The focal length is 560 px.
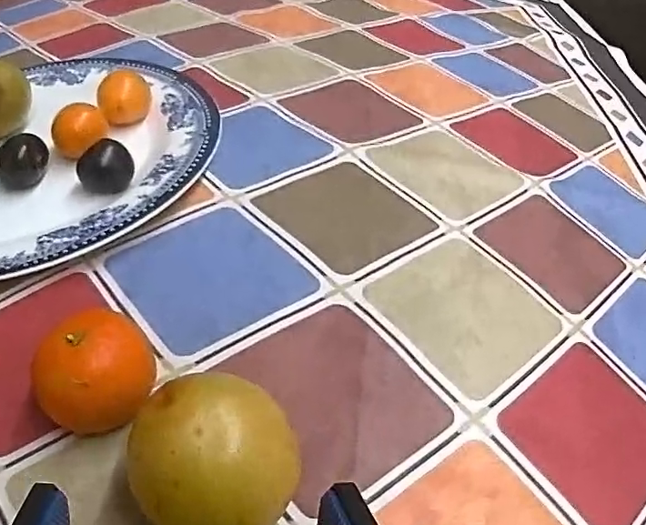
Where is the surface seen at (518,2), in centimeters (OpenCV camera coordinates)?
(26.1, -33.1, 63.1)

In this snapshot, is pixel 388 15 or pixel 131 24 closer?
pixel 131 24

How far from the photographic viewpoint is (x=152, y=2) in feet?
1.615

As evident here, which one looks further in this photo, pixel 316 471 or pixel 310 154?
pixel 310 154

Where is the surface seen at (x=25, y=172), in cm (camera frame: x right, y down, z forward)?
(-14.3, -4.9, 24.8)

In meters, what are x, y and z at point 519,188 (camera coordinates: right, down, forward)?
(0.112, -0.043, 0.303)

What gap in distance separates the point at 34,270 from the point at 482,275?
0.192 m

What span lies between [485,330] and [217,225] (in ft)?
0.412

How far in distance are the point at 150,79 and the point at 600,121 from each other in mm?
334

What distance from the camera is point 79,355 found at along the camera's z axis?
15.4 centimetres

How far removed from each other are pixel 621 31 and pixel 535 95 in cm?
35.4

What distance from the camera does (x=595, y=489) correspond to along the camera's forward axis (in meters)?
0.177

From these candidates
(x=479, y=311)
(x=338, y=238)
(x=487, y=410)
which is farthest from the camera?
(x=338, y=238)

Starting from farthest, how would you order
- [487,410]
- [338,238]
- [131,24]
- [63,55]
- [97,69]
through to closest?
1. [131,24]
2. [63,55]
3. [97,69]
4. [338,238]
5. [487,410]

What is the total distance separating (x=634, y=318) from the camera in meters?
0.243

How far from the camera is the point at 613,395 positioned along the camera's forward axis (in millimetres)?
209

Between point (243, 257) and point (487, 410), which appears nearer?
point (487, 410)

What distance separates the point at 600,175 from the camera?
0.334 m

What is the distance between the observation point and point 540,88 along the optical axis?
1.377 feet

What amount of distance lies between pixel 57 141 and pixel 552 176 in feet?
0.922

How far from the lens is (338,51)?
16.32 inches

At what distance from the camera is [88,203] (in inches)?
9.85

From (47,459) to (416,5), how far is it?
21.31 inches
